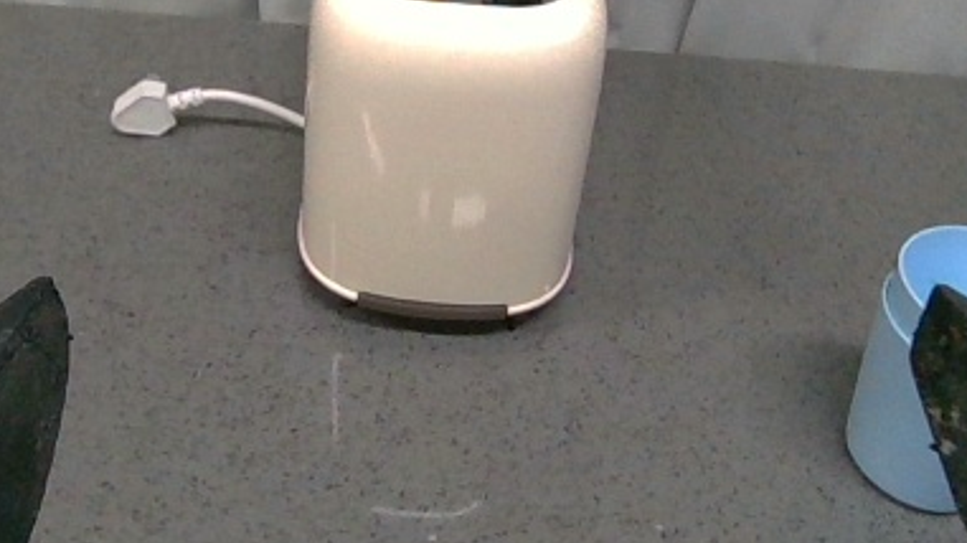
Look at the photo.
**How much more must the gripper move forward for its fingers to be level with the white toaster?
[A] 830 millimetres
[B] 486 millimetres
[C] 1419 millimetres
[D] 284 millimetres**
D

